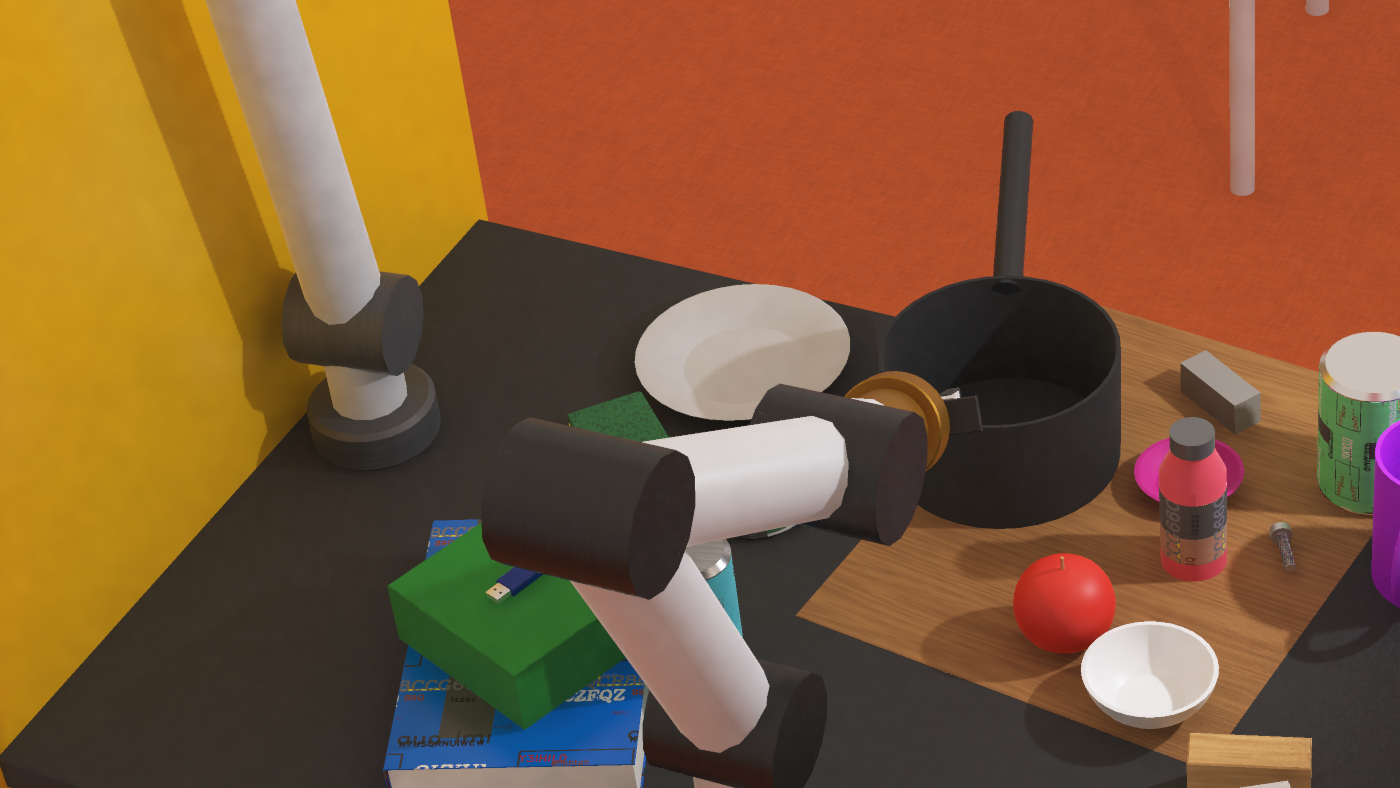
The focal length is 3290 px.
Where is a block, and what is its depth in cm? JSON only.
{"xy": [1247, 760], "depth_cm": 206.2}
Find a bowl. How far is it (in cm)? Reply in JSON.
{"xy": [1150, 673], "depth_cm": 217.8}
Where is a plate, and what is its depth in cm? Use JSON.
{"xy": [740, 349], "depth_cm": 249.0}
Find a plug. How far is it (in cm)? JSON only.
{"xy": [511, 584], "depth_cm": 218.0}
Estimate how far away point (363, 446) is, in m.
2.413
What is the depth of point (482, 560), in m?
2.213
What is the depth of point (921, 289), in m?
3.691
